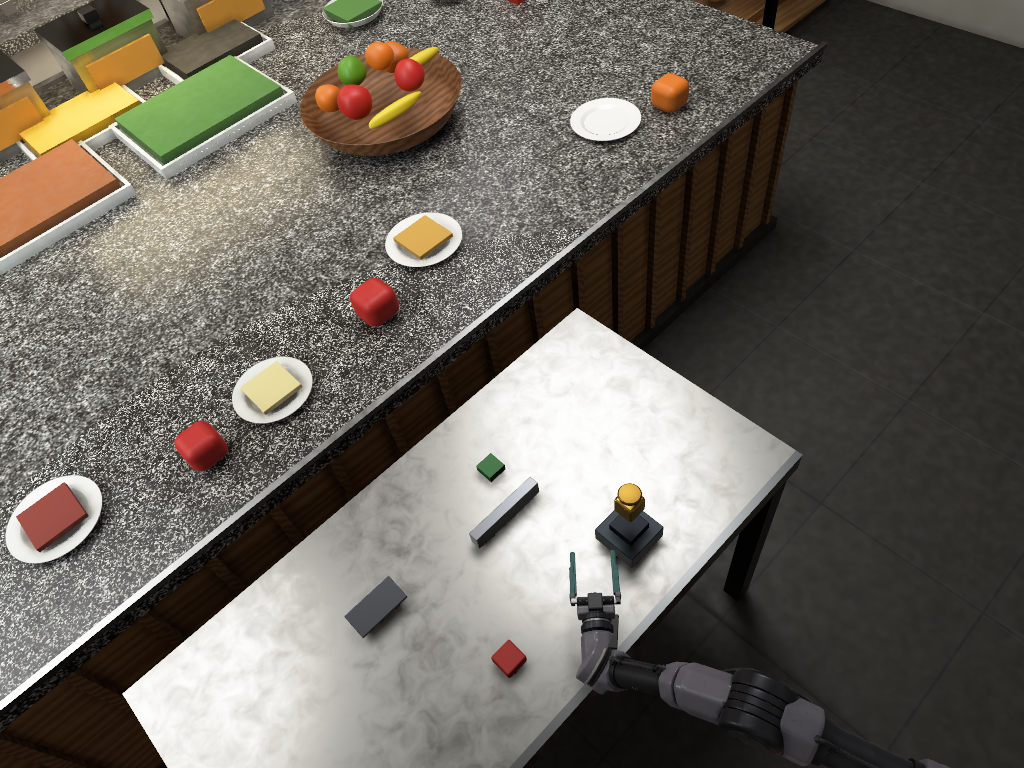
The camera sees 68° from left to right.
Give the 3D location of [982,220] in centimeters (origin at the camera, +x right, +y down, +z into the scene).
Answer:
(218.7, -76.0, 354.0)

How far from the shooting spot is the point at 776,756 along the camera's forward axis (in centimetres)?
233.9

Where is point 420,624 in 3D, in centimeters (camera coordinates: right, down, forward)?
(-22.1, 58.1, 183.9)

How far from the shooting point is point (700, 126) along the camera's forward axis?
2.74 metres

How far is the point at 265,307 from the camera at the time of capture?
245.5 cm

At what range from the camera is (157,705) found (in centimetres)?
179.7

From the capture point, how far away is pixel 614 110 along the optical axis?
2.85 m

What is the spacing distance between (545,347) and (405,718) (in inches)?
43.22

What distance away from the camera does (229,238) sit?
2678 mm

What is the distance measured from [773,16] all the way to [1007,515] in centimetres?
301.8

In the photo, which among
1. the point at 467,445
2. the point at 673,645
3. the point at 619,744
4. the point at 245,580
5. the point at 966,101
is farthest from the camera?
the point at 966,101

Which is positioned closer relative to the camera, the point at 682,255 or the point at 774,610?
the point at 774,610

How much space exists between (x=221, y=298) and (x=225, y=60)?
1.36 metres

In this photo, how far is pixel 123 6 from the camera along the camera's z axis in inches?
127.57

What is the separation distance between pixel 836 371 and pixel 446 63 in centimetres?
200.0

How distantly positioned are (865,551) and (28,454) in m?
2.72

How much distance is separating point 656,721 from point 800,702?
51.35 inches

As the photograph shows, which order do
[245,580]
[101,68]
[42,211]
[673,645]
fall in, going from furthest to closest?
1. [101,68]
2. [42,211]
3. [673,645]
4. [245,580]

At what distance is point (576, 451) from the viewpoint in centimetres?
207.4

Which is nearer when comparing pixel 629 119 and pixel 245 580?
pixel 245 580

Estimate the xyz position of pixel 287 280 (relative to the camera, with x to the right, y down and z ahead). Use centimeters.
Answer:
(-74.2, -34.2, 251.8)

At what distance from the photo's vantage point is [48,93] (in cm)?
341.6

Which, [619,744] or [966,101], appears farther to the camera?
[966,101]
